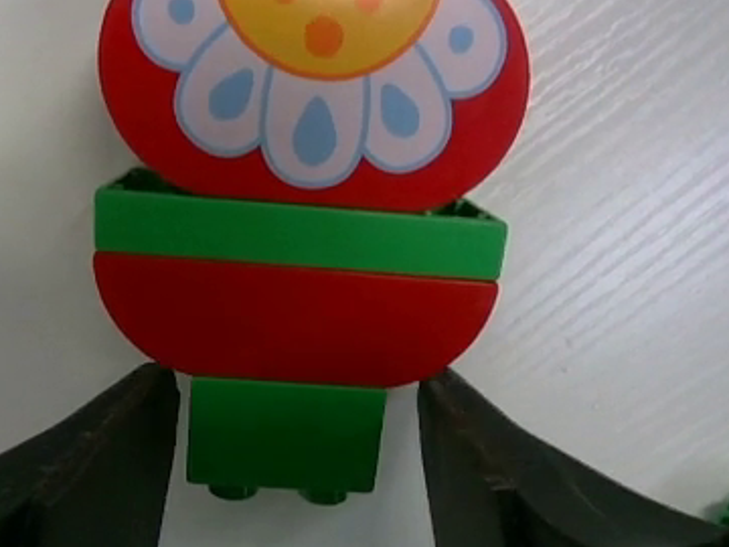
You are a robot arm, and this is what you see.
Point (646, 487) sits 17.4 centimeters from the camera.
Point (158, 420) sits 14.1 centimeters from the camera.
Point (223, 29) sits 11.2 centimeters from the camera.
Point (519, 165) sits 15.5 centimeters from the camera.
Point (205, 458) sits 13.0 centimeters from the camera.
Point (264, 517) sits 16.6 centimeters from the camera.
